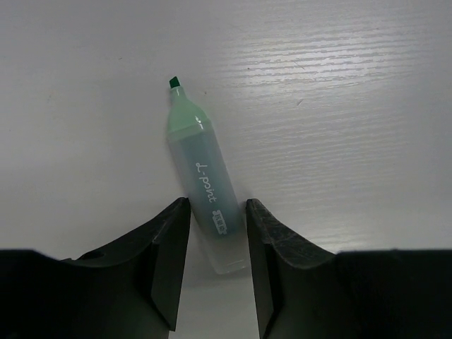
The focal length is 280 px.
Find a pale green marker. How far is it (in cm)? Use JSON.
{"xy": [193, 144], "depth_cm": 14.1}
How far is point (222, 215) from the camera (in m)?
0.142
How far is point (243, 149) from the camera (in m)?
0.149
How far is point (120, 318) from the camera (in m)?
0.063
